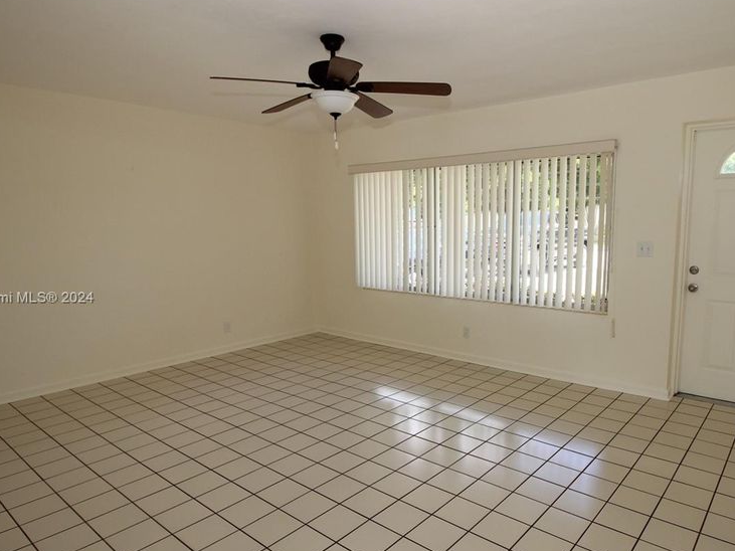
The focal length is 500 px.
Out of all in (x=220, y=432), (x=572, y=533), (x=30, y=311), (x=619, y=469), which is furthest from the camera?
(x=30, y=311)

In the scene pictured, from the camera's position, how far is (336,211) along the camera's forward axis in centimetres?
623

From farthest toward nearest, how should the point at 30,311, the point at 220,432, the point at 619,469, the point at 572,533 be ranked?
the point at 30,311 → the point at 220,432 → the point at 619,469 → the point at 572,533

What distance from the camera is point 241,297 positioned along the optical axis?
588 cm

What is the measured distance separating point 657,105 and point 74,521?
15.0 feet

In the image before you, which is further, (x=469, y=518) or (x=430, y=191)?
(x=430, y=191)

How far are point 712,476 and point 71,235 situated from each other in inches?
204

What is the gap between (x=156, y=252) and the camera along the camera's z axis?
518cm

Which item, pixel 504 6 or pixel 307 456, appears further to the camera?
pixel 307 456

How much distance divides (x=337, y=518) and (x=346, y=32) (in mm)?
2612

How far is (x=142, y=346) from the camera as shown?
16.8 feet

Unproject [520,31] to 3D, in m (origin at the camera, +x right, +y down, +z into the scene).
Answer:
(0.88, -1.38, 2.80)

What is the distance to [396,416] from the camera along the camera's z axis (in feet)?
12.1

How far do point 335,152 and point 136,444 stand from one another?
12.6 ft

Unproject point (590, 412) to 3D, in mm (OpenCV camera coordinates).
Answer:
(1695, 1039, 3544)

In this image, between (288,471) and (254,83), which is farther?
(254,83)

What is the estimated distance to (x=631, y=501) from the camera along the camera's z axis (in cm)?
240

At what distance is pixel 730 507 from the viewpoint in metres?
2.29

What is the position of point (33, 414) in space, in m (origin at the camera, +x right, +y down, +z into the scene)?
(-2.54, 1.08, 4.08)

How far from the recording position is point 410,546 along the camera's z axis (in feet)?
7.21

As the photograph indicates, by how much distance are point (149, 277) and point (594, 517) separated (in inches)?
176

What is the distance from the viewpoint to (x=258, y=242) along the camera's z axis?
19.7 ft

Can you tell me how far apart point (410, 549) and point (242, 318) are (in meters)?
4.13
